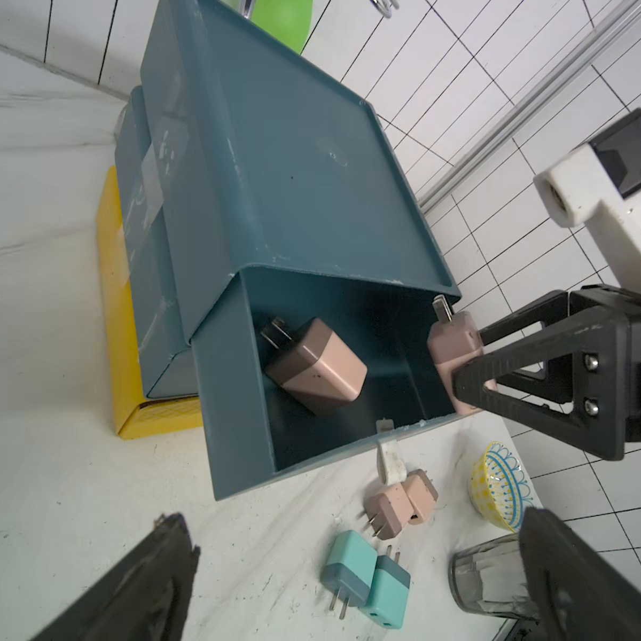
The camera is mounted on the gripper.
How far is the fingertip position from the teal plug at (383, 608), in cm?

about 31.4 centimetres

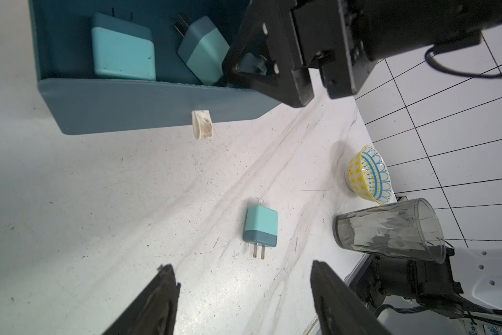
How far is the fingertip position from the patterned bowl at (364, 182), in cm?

about 39.2 centimetres

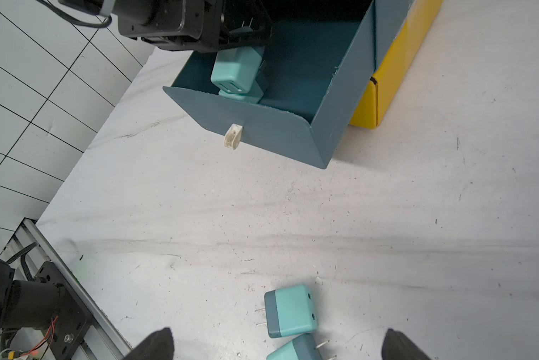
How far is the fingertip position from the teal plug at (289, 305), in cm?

about 14.4 centimetres

